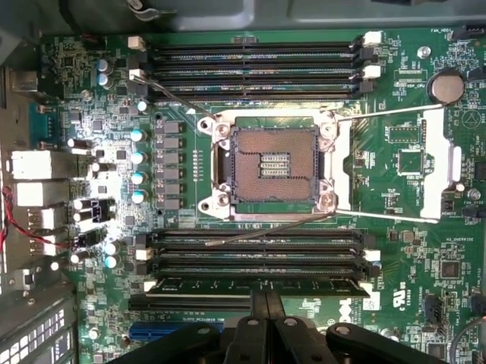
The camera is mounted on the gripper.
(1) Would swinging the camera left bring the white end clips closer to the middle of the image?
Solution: yes
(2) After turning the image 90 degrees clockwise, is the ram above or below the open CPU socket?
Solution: above
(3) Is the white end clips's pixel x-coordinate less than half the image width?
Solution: yes
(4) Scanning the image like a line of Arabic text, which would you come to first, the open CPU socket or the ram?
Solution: the open CPU socket
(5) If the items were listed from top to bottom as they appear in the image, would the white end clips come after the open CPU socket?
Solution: yes
